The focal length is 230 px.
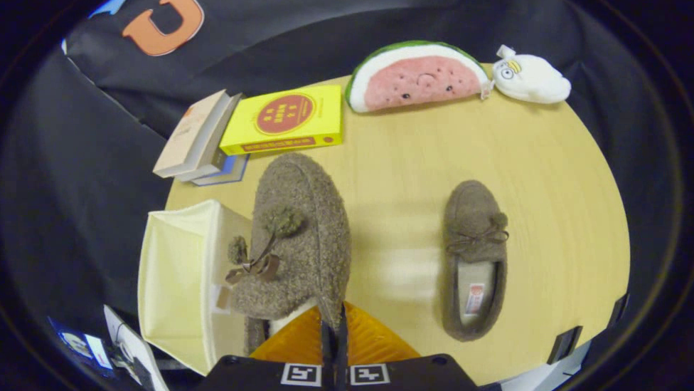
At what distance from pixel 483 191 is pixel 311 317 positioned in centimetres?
25.4

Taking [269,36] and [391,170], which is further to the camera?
[269,36]

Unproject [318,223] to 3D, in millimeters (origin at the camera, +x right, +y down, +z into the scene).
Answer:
(-16, 19, 130)

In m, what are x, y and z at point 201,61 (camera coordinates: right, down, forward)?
(-0.491, -0.533, 0.524)

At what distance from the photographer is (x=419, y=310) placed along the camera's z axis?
0.862 ft

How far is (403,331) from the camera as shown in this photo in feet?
0.828

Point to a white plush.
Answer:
(530,78)

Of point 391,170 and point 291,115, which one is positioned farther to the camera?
point 291,115

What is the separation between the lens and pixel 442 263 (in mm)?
288

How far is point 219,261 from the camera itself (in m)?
0.229

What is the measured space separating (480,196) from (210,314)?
0.355 m

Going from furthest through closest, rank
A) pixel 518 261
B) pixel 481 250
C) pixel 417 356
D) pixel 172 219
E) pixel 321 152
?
pixel 321 152, pixel 172 219, pixel 518 261, pixel 481 250, pixel 417 356

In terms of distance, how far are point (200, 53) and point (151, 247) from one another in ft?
2.310

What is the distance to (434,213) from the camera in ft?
1.081

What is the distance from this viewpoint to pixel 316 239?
12.7 cm

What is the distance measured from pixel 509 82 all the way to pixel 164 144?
1.280 metres

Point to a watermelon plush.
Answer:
(417, 77)

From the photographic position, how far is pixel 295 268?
123mm

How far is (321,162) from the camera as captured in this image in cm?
43.8

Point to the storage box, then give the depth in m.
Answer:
[178, 283], 0.309 m
